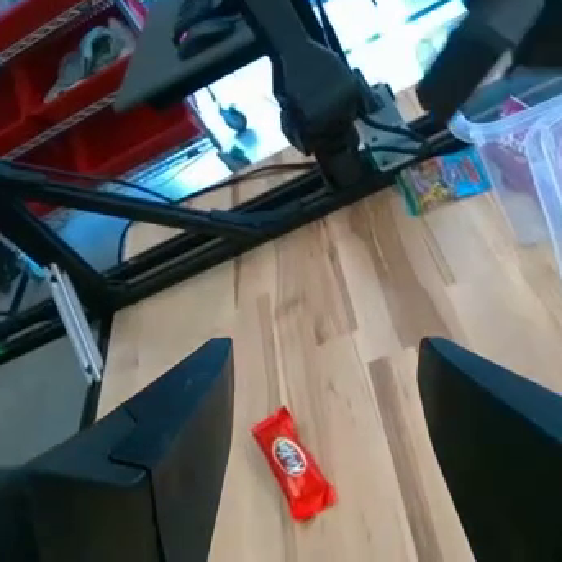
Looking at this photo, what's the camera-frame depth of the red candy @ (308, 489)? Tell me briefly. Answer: It's about 16.5in away.
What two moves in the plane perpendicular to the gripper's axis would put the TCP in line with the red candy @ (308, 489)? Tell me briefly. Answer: Move 0.3in right and 10.0in down.
